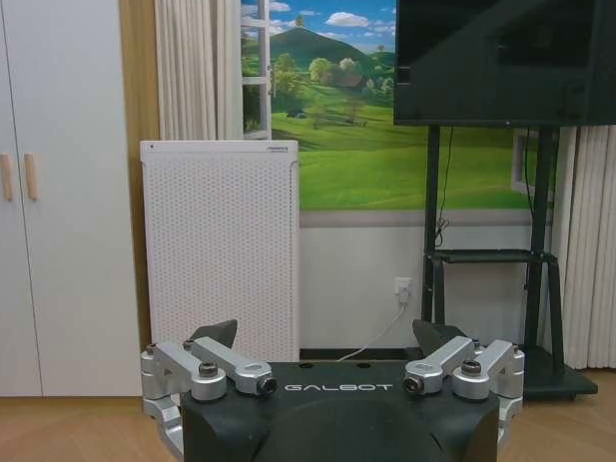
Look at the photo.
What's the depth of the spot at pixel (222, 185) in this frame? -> 137.7 centimetres.
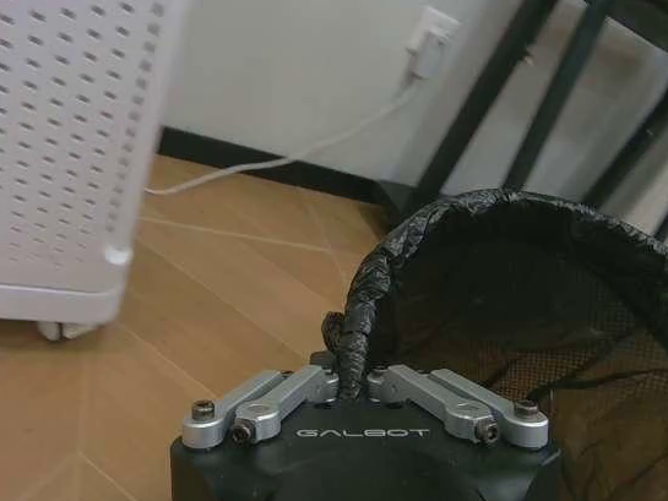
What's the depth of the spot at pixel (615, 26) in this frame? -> 106.4 centimetres.
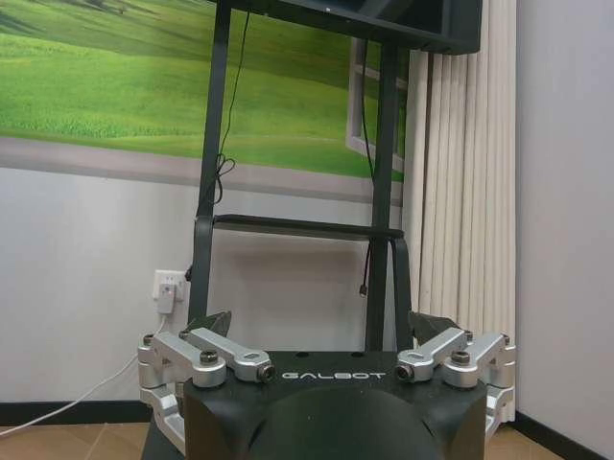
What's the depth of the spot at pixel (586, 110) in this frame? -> 102.7 centimetres.
